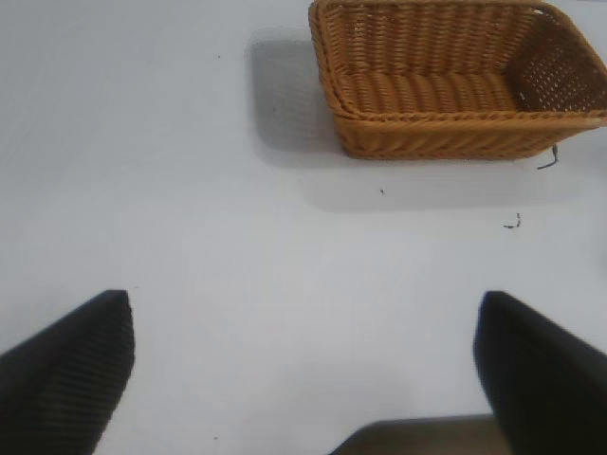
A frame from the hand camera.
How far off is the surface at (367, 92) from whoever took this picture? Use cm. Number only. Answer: 49.0
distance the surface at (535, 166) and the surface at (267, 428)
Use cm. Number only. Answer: 34.2
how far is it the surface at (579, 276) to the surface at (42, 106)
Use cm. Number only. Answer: 48.1
